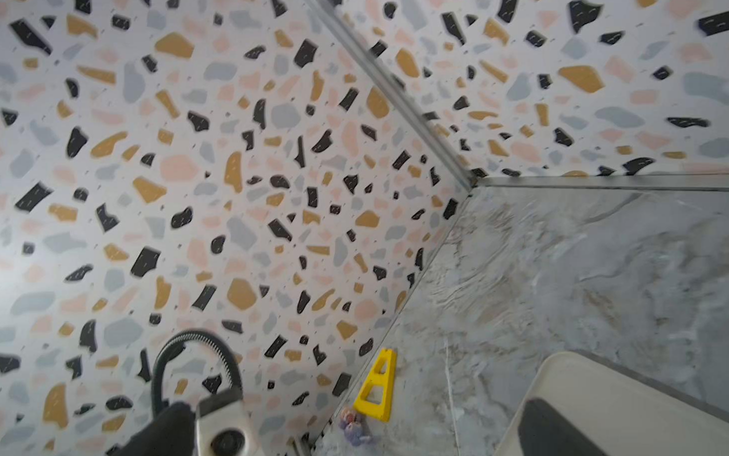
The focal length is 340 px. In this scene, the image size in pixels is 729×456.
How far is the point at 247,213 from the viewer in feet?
2.28

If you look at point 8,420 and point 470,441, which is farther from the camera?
point 8,420

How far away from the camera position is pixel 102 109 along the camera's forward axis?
1.900 ft

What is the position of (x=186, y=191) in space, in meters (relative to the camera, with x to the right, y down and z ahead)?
(-0.346, -0.066, 0.646)

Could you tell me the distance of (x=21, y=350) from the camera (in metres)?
0.56

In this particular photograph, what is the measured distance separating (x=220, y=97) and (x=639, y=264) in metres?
0.74

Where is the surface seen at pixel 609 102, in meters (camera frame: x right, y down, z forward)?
(0.358, -0.171, 0.497)

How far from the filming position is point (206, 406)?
0.741 feet

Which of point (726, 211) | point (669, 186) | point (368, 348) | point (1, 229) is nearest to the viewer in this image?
point (726, 211)

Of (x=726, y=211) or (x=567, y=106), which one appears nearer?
(x=726, y=211)

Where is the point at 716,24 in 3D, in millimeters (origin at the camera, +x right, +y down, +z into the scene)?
(370, -199, 360)

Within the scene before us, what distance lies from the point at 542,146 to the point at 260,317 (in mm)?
659

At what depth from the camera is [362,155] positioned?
782 millimetres

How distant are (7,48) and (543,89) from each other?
859 mm

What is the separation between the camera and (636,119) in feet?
1.62

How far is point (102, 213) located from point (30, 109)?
184 mm

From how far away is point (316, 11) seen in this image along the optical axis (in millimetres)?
690

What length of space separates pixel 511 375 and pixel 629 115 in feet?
1.29

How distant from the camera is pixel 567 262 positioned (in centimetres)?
54.6

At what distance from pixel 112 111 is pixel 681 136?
35.25 inches

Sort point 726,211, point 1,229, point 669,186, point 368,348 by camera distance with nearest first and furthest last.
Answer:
point 726,211 → point 669,186 → point 1,229 → point 368,348

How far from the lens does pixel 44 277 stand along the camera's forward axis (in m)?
0.57

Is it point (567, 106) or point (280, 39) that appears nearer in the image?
point (567, 106)
